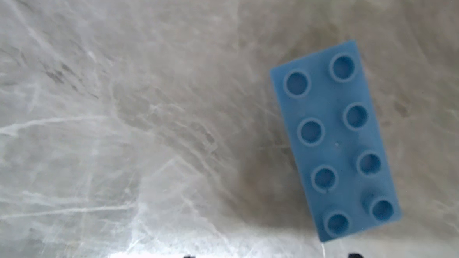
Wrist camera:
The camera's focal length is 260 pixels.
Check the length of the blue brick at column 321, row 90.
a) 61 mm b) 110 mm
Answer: a
